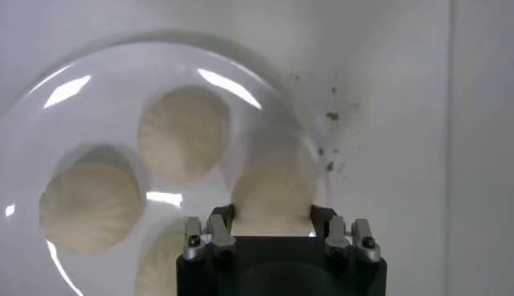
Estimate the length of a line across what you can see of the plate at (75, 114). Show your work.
Actual size: about 17.0 cm
Opposite edges: (82, 58), (163, 228)
Size in the image = sqrt((163 - 82)^2 + (228 - 58)^2) = 188 px
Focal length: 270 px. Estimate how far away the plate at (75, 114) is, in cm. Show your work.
Depth = focal length * actual size / size in the image = 270 * 17.0 / 188 = 24.4 cm
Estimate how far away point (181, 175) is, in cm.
24.6
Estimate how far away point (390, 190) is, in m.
0.31
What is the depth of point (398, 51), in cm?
31.3
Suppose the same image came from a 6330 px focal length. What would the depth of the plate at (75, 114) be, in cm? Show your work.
Depth = focal length * actual size / size in the image = 6330 * 17.0 / 188 = 572.4 cm
